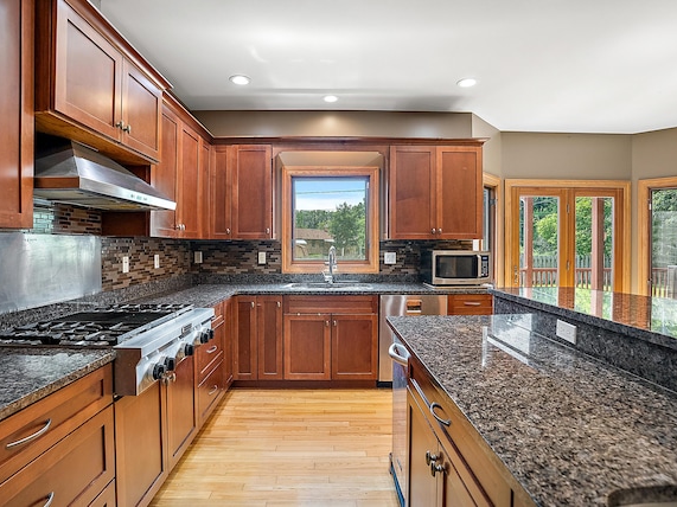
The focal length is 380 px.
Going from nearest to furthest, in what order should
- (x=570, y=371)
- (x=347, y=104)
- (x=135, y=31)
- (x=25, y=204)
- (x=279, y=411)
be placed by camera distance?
(x=570, y=371), (x=25, y=204), (x=135, y=31), (x=279, y=411), (x=347, y=104)

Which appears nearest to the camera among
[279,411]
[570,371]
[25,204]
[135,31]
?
[570,371]

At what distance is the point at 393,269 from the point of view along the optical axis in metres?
3.82

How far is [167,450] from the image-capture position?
1872mm

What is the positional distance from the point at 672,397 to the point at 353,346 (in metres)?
2.44

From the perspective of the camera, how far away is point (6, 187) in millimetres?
1260

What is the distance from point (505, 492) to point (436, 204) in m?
3.00

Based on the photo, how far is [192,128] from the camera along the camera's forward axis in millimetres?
2974

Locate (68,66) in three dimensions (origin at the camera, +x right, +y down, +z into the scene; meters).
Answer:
(-1.09, -0.76, 1.50)

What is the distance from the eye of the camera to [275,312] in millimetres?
3206

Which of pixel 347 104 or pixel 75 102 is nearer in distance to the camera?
pixel 75 102

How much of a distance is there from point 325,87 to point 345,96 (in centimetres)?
26

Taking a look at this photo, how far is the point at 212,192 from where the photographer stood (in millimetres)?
3366

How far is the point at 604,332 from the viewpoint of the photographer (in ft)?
4.03

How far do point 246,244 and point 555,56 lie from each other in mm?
2978

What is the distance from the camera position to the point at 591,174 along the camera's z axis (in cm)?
443

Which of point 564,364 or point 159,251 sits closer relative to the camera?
point 564,364

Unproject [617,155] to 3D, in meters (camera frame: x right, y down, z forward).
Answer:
(3.23, -1.14, 4.46)

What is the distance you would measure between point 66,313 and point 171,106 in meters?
1.47

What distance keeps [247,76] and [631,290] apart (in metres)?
4.80

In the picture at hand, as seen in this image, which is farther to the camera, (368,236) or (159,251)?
(368,236)

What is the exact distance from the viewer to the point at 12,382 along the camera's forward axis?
1.07 meters

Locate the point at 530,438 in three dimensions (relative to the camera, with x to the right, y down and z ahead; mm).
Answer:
(370, 358, 736)
